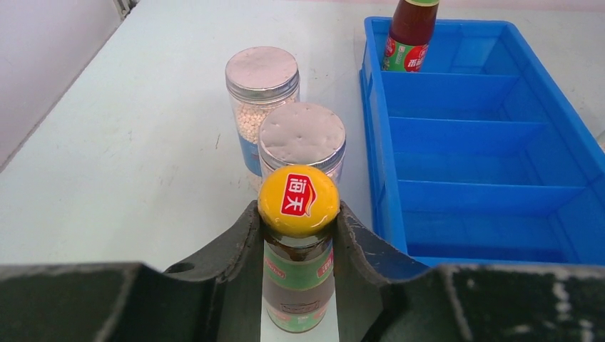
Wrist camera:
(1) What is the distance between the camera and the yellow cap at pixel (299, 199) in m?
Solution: about 0.119 meters
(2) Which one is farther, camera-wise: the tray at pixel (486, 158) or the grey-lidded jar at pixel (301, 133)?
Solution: the tray
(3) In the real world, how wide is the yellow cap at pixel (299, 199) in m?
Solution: about 0.032 meters
